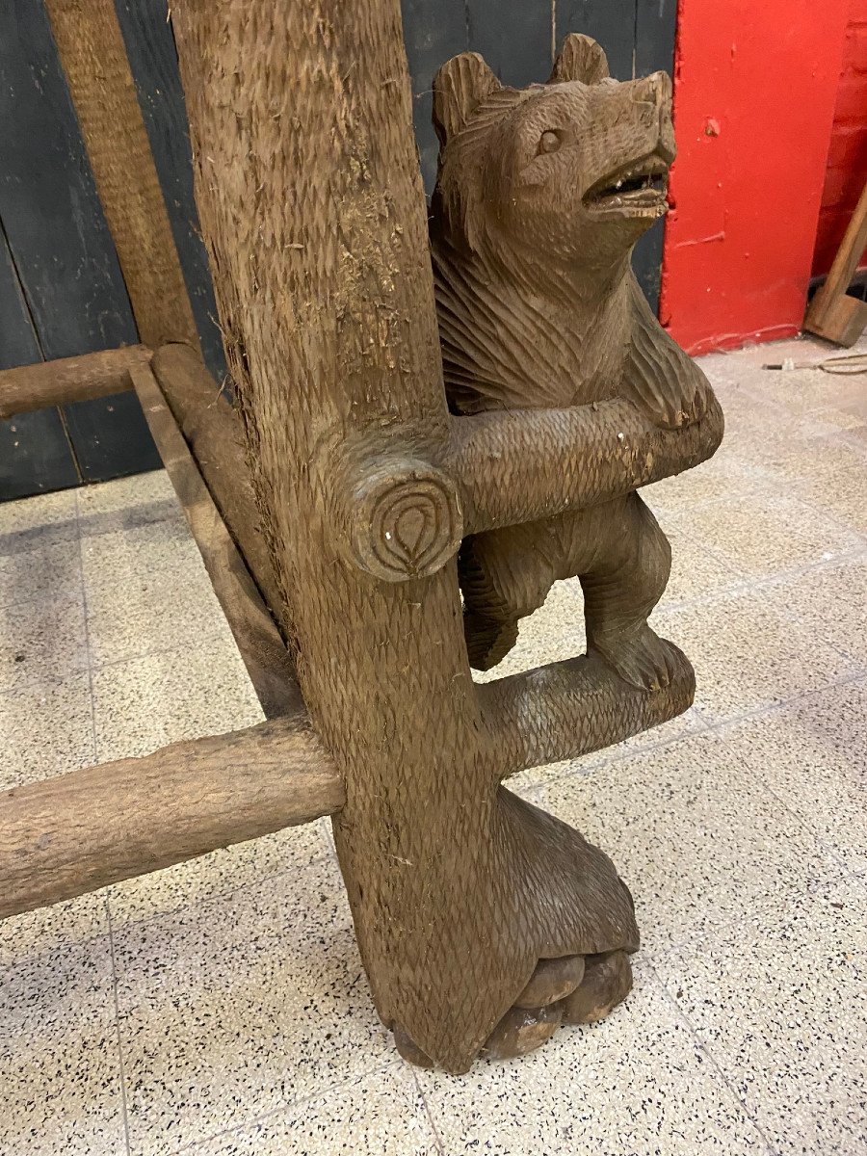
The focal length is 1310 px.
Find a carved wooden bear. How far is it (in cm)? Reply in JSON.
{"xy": [556, 322], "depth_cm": 73.1}
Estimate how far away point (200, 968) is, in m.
1.006
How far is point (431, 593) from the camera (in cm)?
73.9
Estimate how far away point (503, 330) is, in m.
0.736
